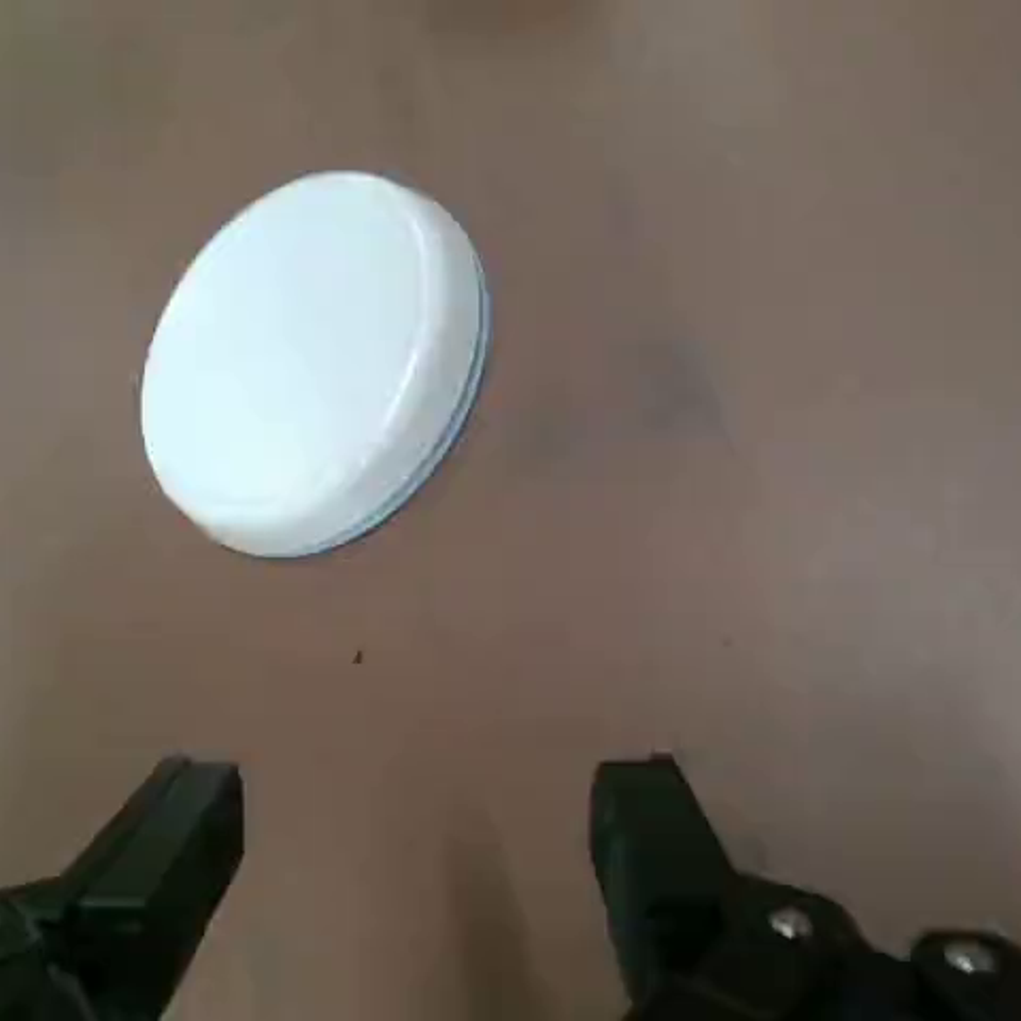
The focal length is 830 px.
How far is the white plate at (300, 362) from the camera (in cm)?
34.9
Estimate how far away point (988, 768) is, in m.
0.224
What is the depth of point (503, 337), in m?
0.335
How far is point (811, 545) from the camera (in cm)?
26.1
